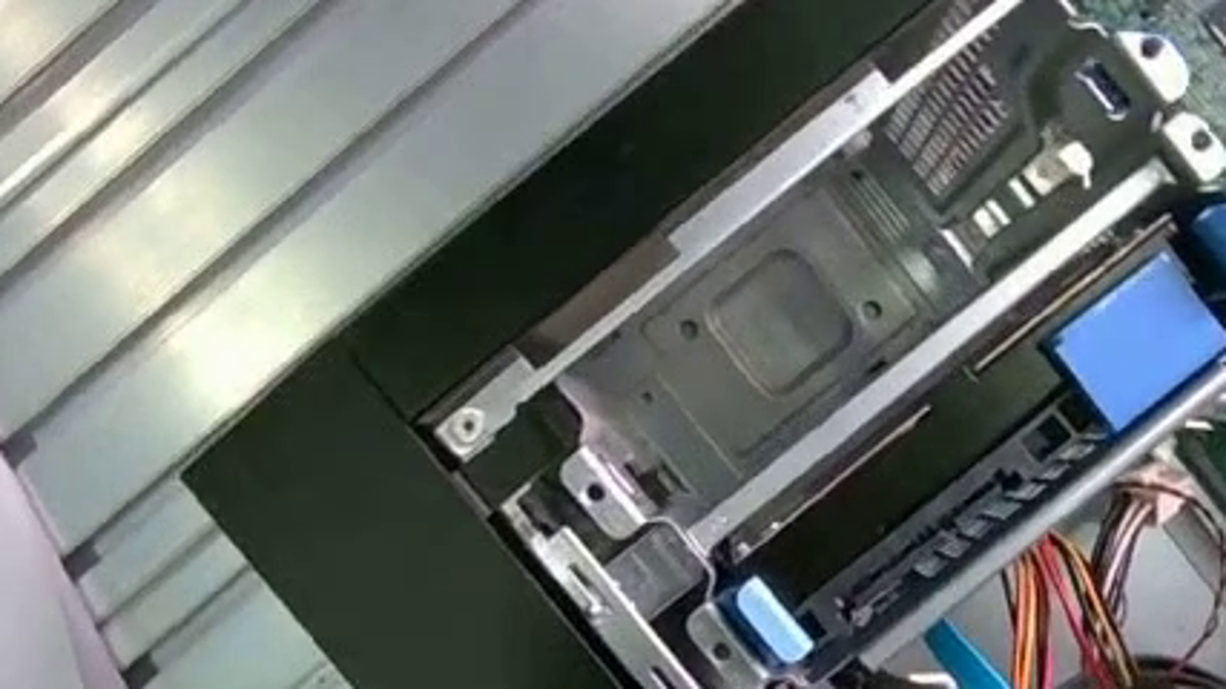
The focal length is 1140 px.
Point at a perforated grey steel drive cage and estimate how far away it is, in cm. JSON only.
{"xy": [785, 345], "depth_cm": 35.0}
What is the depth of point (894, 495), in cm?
20.4
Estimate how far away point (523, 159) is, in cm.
35.1
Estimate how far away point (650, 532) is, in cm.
20.2
